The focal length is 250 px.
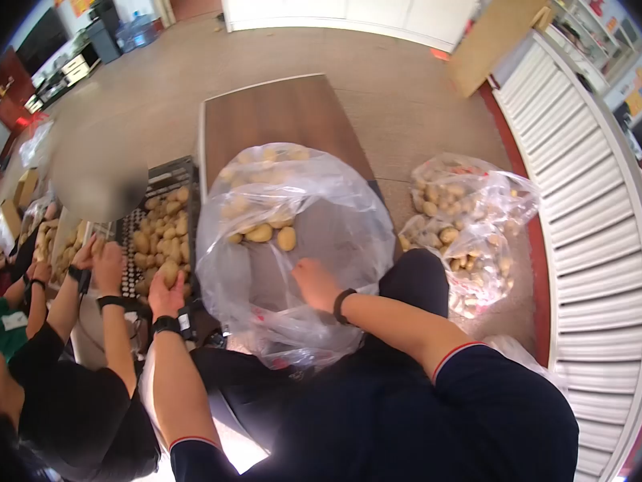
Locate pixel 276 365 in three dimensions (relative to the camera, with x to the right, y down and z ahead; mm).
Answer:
(-106, 295, 526)

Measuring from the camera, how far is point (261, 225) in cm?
64.9

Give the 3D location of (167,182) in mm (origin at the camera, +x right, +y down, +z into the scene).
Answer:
(-597, -230, 807)

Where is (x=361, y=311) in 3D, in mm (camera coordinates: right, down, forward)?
(78, 137, 463)

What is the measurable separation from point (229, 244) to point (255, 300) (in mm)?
158

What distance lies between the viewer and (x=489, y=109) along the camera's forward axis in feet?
4.429

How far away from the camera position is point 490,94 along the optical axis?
130.6cm

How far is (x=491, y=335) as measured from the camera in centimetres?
89.4

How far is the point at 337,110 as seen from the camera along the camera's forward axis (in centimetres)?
81.1

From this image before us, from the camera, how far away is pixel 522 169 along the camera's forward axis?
3.598ft

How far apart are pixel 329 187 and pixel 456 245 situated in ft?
2.047

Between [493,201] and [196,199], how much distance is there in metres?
1.141

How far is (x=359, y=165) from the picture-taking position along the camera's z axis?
780 millimetres

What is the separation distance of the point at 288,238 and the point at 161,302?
0.365 meters

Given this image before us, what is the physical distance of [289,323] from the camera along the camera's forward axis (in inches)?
22.23

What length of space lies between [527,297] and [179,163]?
178.8 cm

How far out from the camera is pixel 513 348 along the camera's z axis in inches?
29.37
